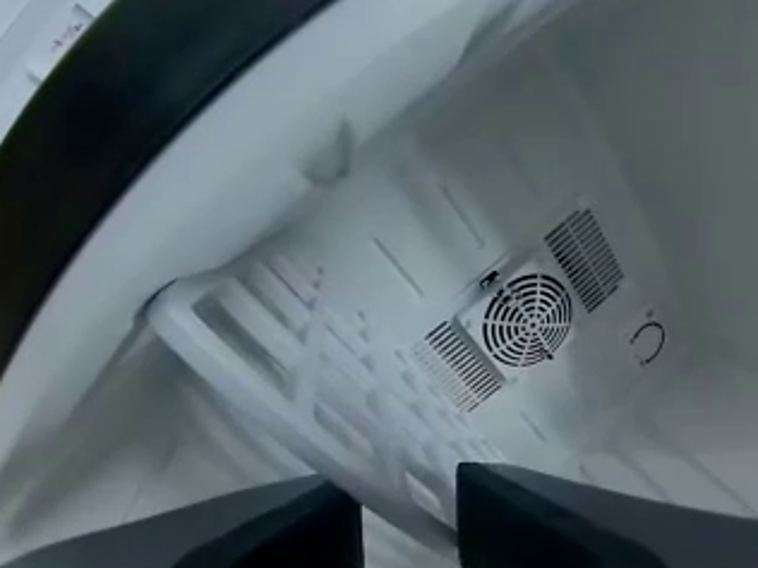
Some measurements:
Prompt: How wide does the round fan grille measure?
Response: approximately 86 millimetres

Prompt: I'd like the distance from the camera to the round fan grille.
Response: approximately 295 millimetres

